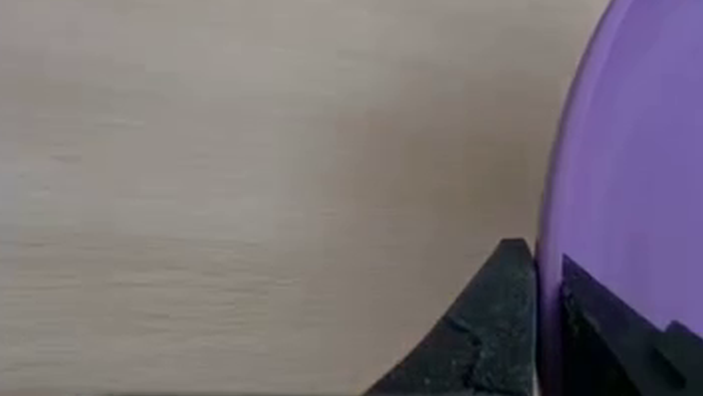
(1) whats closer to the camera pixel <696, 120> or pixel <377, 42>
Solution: pixel <696, 120>
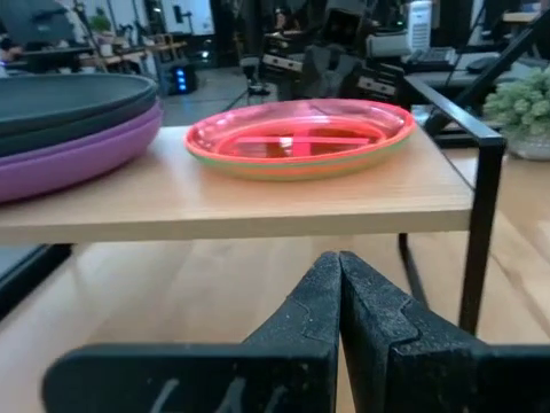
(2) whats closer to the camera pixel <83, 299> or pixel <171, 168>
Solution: pixel <171, 168>
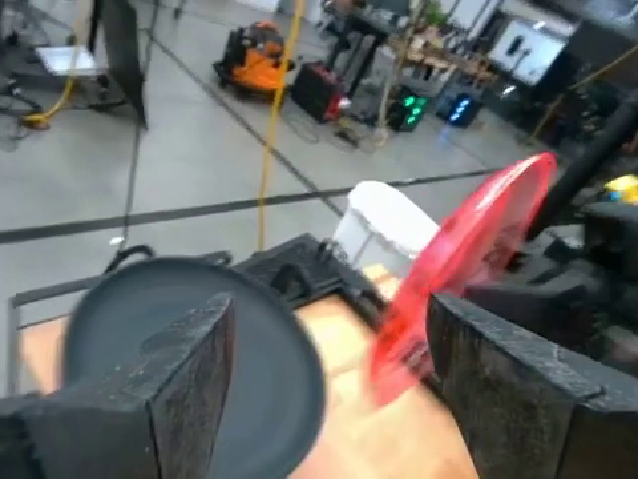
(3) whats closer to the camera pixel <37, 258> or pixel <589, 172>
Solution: pixel <589, 172>
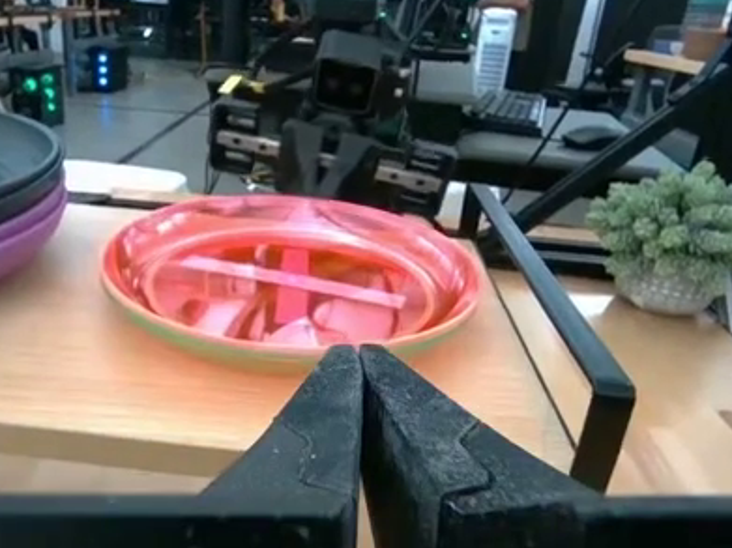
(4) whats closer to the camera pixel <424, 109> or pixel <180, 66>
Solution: pixel <424, 109>
